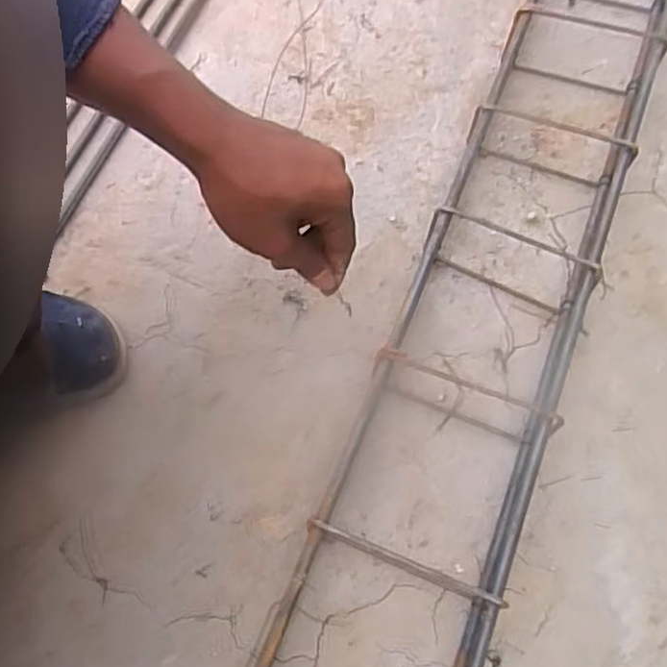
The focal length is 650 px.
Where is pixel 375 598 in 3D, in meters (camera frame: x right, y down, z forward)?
(0.030, 0.205, 0.503)

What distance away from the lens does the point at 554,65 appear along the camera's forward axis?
73.3 cm

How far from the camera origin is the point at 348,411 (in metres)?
0.564

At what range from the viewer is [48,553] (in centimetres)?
50.6

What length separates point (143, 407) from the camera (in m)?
0.562

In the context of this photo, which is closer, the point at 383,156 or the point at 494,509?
the point at 494,509

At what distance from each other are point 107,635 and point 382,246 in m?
0.416

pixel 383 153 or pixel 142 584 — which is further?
pixel 383 153

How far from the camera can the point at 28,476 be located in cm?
53.0

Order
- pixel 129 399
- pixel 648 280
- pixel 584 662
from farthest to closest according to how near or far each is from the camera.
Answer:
pixel 648 280 > pixel 129 399 > pixel 584 662

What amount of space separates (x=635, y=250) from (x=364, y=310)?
10.35 inches

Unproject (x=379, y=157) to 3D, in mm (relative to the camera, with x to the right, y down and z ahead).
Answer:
(44, -182, 680)

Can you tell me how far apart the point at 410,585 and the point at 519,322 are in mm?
252

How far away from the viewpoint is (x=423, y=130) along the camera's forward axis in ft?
2.290

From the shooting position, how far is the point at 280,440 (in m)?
0.554

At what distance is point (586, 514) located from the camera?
0.536 meters

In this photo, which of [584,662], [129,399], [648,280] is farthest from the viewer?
[648,280]

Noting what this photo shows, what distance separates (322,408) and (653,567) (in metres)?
0.282

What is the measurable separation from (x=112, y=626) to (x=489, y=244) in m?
0.472

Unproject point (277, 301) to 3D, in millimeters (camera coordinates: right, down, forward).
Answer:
(-55, -30, 609)

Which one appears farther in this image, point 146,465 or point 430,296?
point 430,296

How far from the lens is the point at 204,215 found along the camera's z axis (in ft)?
2.087

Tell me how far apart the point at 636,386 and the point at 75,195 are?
0.562 metres
